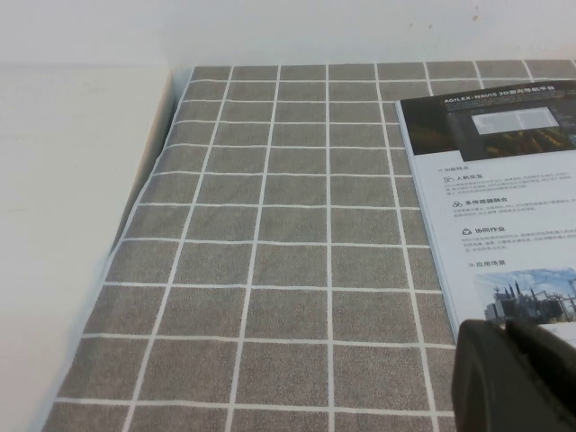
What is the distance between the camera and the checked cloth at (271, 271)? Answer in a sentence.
From the viewpoint of this photo, the checked cloth at (271, 271) is 0.34 metres away.
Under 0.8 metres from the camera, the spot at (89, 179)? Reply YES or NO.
YES
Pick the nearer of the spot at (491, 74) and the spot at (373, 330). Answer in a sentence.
Weighing the spot at (491, 74) against the spot at (373, 330) for camera distance, the nearer is the spot at (373, 330).
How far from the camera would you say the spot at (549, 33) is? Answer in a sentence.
The distance from the camera to the spot at (549, 33) is 0.54 metres.
